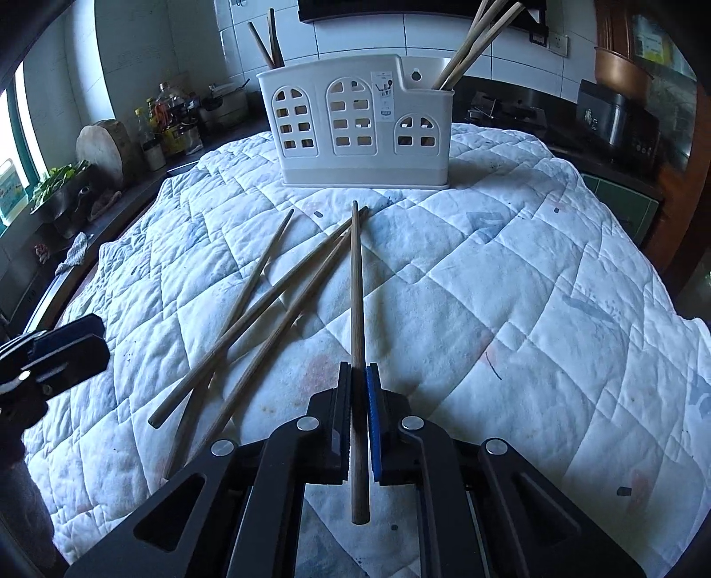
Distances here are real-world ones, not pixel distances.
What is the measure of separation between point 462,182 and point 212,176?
0.398m

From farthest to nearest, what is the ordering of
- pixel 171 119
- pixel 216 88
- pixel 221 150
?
1. pixel 216 88
2. pixel 171 119
3. pixel 221 150

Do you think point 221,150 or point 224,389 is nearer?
point 224,389

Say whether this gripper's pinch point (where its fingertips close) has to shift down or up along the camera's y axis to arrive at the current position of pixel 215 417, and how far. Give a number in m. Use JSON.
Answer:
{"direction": "down", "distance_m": 0.026}

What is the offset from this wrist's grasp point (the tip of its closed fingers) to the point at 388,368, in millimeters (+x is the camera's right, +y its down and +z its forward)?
(17, -2, 11)

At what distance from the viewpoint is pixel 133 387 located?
0.142 m

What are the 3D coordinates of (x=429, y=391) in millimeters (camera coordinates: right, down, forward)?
(38, 45, 130)

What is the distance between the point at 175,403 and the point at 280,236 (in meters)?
0.160

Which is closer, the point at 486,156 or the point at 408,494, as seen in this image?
the point at 408,494

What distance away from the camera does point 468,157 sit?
12.60 inches

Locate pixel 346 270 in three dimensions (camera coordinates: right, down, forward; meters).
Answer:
(-0.005, -0.023, 0.191)

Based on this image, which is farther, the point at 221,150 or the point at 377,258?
the point at 221,150

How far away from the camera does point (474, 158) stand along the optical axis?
12.42 inches

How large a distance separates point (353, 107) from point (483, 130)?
0.368m

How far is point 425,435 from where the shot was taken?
0.238 ft

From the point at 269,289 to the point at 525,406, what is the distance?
0.170 m

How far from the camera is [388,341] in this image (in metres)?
0.151

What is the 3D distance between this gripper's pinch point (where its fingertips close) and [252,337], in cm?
7.3

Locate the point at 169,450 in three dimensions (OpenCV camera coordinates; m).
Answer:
(-0.106, 0.085, 0.114)

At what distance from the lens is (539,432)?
104mm

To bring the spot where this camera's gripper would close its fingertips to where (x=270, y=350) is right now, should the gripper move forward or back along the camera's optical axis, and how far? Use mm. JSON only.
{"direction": "forward", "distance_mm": 23}

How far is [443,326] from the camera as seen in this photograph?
15.3 cm

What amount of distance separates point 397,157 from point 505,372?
8.59 inches

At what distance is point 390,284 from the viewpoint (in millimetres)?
179

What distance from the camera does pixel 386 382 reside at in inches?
5.34

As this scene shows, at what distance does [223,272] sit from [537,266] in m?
0.252

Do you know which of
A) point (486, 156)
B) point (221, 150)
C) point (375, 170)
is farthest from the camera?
point (221, 150)
